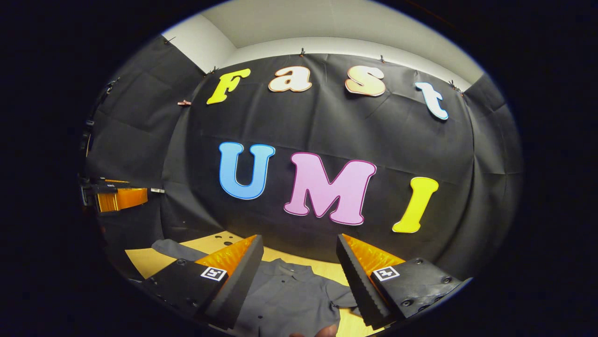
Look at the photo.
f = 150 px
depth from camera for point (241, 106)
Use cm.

The depth is 66.0 cm.

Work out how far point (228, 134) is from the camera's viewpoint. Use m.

I'd say 0.680 m.

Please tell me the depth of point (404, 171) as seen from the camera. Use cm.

About 50.6 cm.

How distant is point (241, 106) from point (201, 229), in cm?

Best guess: 82.5 cm.

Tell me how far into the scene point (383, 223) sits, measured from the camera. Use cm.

Around 54.4 cm.

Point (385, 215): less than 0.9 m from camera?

Yes.

